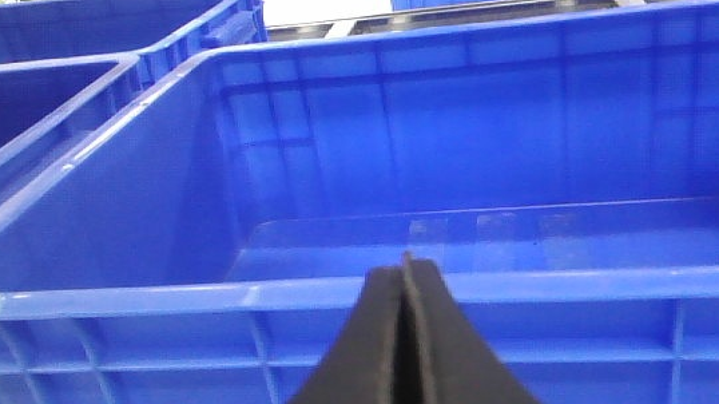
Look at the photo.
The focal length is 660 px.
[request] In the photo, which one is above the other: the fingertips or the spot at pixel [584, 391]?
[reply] the fingertips
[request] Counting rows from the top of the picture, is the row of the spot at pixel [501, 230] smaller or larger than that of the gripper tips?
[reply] smaller
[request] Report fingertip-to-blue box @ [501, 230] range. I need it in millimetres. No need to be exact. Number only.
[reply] 416
